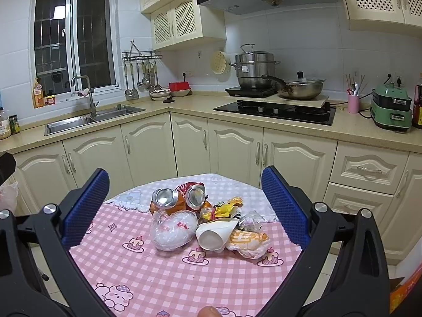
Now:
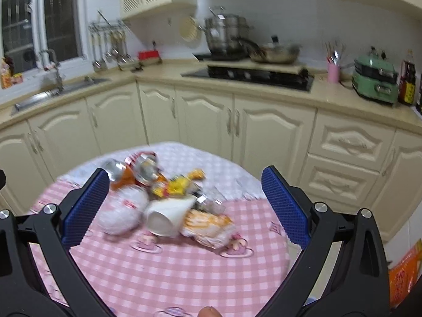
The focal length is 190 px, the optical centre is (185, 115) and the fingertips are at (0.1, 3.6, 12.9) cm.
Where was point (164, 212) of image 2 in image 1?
[216, 231]
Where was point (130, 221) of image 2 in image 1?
[183, 239]
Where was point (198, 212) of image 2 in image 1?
[241, 231]
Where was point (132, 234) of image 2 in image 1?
[182, 250]
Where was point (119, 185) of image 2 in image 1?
[173, 209]
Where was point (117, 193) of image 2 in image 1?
[171, 216]
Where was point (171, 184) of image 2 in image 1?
[218, 209]
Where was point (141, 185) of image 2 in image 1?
[192, 210]
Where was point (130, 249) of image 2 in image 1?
[181, 263]
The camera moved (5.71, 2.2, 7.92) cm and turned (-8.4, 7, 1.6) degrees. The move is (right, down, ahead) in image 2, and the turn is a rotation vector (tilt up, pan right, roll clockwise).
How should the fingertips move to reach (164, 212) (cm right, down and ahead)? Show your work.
Same point in image 1: (216, 231)
Lens distortion: too large to triangulate
Depth by eye ≈ 26.5 cm
Right of the camera ≈ -3.3 cm
Down from the camera ≈ 15.0 cm
From the fingertips = (right, down, depth) − fingertips = (-3.3, 15.0, 26.5) − (0.1, 3.6, 12.9) = (-3.4, 11.4, 13.6) cm
Between the fingers? no
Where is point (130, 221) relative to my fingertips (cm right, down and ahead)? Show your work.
Same point in image 1: (183, 239)
Lens distortion: too large to triangulate
Depth by eye ≈ 29.0 cm
Right of the camera ≈ -9.9 cm
Down from the camera ≈ 19.0 cm
From the fingertips = (right, down, depth) − fingertips = (-9.9, 19.0, 29.0) − (0.1, 3.6, 12.9) = (-10.0, 15.4, 16.1) cm
Between the fingers? no
